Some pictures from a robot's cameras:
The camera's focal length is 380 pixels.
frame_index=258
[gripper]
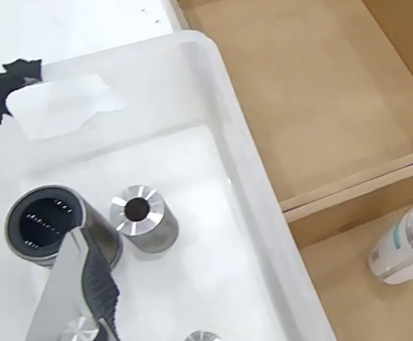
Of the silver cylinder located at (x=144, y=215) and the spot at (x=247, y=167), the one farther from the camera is the silver cylinder located at (x=144, y=215).
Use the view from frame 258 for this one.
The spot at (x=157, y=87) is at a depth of 0.320 meters.
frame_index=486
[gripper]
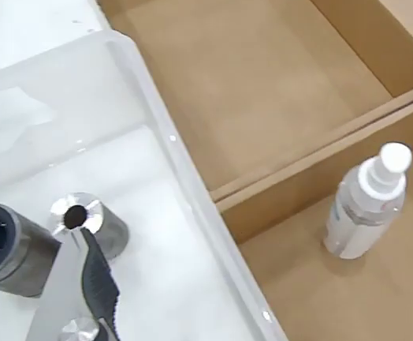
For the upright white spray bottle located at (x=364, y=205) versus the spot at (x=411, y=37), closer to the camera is the upright white spray bottle located at (x=364, y=205).
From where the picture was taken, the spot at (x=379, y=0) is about 0.312 meters away.
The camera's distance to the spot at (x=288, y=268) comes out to 0.287 meters.
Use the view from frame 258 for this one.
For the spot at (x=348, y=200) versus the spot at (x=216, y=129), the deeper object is the spot at (x=216, y=129).
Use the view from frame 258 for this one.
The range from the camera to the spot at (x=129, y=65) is 0.295 meters.
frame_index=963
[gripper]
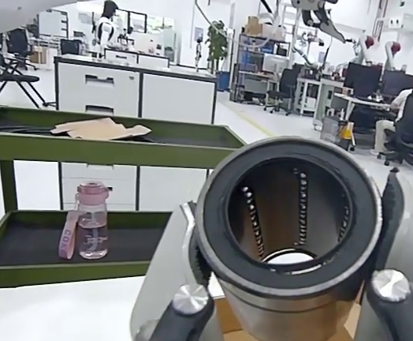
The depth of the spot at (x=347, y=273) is 0.092 meters.
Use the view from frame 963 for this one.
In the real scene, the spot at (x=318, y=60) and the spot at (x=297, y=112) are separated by 1.049 meters, point to point.
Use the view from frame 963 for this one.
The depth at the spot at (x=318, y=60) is 6.785 meters.
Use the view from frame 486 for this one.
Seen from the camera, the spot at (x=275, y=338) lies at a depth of 0.182 meters.
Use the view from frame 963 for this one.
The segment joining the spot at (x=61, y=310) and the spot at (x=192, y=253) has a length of 0.602 meters.
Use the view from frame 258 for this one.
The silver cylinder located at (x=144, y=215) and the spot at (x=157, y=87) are 0.102 meters apart.
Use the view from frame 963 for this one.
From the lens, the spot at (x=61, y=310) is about 0.635 meters away.
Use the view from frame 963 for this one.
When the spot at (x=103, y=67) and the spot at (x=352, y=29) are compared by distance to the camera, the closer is the spot at (x=103, y=67).
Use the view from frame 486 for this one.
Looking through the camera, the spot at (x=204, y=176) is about 0.338 meters away.
